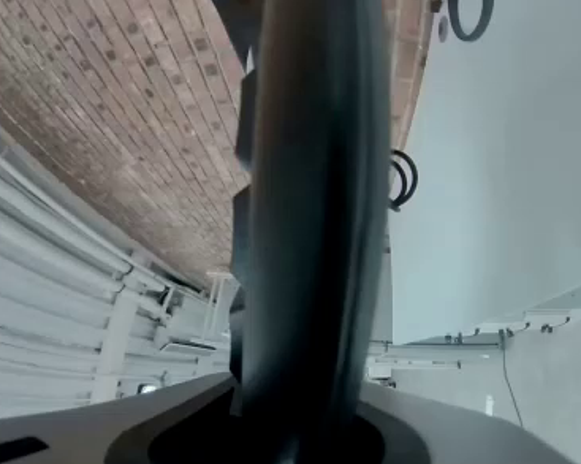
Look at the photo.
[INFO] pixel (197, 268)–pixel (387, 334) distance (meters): 1.783
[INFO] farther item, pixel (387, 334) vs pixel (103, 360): pixel (103, 360)
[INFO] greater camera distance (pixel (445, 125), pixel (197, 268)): pixel (197, 268)
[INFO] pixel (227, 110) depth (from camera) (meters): 0.768
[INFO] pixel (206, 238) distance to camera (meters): 1.629
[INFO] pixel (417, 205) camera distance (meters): 0.696
